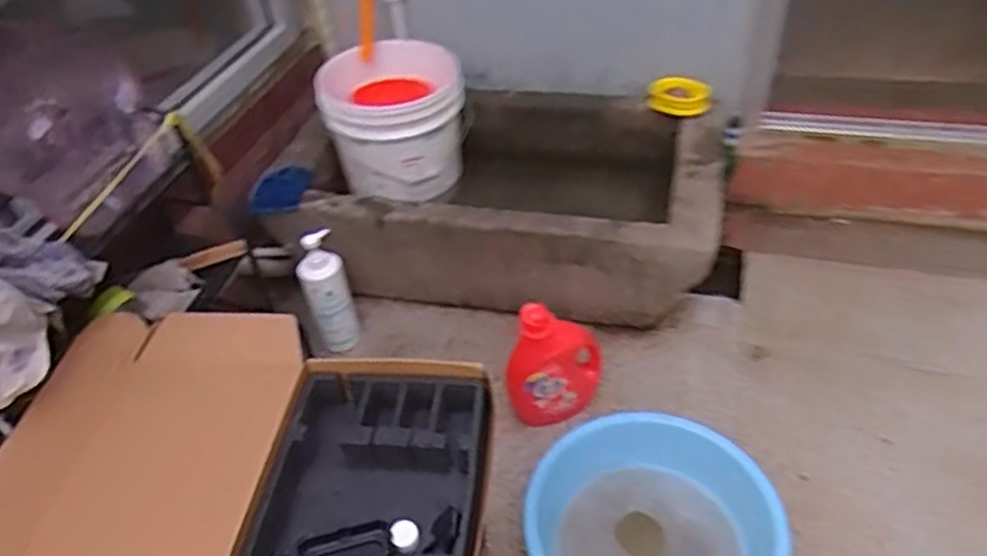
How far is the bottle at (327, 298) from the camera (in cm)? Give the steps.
Opposite edges: (305, 233), (351, 349)
Physical size ~ 24.6 cm
Apparent size = sqrt((351 - 305)**2 + (349 - 233)**2) = 125 px
Focal length ~ 720 px
Depth = focal length * physical size / apparent size = 720 * 24.6 / 125 = 141.7 cm
